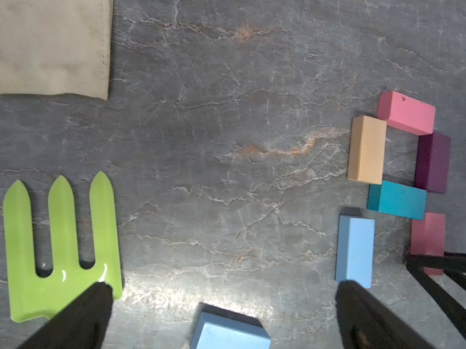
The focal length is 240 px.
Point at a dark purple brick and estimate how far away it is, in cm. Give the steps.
Location: (432, 166)
Edges: (429, 191), (436, 132)
Apparent size = sqrt((436 - 429)^2 + (191 - 132)^2) = 59 px
Physical size ≈ 6.0 cm
Distance from the camera = focal length * physical size / apparent size = 240 * 6.0 / 59 = 24.4 cm
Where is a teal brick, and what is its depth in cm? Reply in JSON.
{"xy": [395, 199], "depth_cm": 23.4}
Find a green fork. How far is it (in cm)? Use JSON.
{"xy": [39, 297], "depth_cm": 16.1}
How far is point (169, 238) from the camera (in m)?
0.190
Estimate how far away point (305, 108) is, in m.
0.226
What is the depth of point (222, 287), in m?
0.200
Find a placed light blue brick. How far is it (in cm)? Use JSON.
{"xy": [229, 343], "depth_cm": 18.6}
